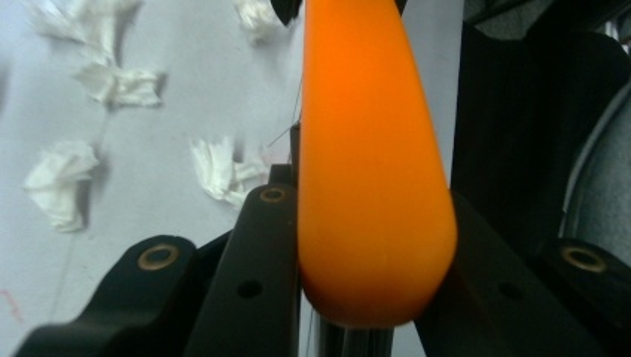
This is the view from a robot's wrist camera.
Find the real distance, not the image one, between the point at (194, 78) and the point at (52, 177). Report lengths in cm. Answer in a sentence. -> The Euclidean distance from the point at (194, 78) to the point at (52, 177) measures 8.6 centimeters.
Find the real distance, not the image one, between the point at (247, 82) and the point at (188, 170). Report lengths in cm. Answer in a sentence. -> The Euclidean distance from the point at (247, 82) to the point at (188, 170) measures 6.1 centimeters.
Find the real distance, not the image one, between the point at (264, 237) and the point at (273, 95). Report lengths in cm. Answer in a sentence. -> The Euclidean distance from the point at (264, 237) to the point at (273, 95) measures 13.5 centimeters.
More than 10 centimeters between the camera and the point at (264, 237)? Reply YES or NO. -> NO
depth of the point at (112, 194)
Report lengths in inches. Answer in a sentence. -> Seen from the camera, the point at (112, 194) lies at a depth of 6.7 inches.
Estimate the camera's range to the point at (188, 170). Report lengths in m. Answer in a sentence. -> The z-distance from the camera to the point at (188, 170) is 0.177 meters.
